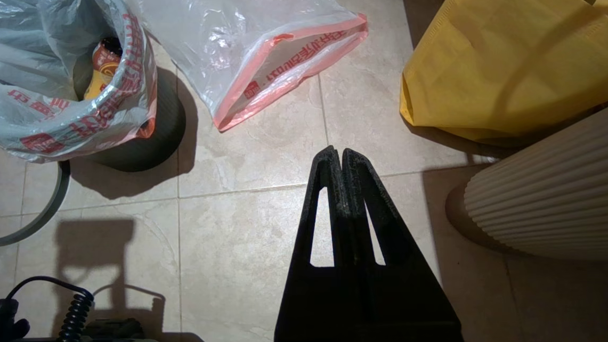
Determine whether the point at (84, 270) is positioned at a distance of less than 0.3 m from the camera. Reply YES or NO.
NO
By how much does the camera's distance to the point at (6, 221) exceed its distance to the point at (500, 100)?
approximately 0.169 m
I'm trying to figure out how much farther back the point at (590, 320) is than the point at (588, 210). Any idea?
approximately 0.270 m
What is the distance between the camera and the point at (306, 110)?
approximately 0.714 m
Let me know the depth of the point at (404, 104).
approximately 0.696 m
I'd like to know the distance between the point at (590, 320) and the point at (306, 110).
approximately 0.672 m
